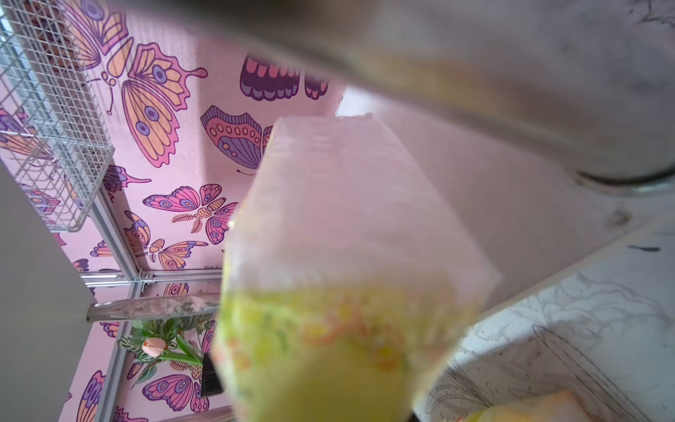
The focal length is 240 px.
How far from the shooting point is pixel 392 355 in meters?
0.048

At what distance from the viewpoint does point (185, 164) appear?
48.0cm

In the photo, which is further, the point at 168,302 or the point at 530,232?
the point at 168,302

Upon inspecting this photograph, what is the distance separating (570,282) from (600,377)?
40mm

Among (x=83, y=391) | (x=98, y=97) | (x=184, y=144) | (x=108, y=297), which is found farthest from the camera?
(x=108, y=297)

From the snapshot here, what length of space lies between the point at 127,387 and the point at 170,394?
0.340ft

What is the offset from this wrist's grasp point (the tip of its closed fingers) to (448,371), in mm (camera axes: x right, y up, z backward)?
(89, -67, -87)

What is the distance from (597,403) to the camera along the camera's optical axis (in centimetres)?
11.1

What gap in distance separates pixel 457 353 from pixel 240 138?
1.477ft

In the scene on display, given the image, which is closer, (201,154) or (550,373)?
(550,373)

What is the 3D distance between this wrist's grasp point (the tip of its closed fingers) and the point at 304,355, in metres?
0.057

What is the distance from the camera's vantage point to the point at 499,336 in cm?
15.1

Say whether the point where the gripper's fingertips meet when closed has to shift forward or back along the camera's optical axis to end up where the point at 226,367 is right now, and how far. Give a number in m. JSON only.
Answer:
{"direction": "back", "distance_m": 0.052}

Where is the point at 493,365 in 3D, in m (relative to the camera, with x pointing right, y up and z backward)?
(0.105, -0.096, -0.153)

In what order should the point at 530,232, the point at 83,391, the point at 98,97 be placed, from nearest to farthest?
the point at 530,232 < the point at 98,97 < the point at 83,391

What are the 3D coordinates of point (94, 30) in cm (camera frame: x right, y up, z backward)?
(-30.4, 21.0, -30.2)

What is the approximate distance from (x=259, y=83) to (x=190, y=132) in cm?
15.7

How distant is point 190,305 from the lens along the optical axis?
0.408m

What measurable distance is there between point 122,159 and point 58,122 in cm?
11.7

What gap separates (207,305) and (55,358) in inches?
6.97

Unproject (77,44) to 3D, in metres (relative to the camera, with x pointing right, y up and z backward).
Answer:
(-0.331, 0.197, -0.307)

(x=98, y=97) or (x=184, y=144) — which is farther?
(x=184, y=144)

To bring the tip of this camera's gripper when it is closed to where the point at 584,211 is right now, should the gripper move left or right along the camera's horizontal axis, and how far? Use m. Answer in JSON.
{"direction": "right", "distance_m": 0.077}

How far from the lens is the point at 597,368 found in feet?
0.367

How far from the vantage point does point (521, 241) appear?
87mm

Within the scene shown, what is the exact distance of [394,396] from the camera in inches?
2.48

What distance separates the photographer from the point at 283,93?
406 mm
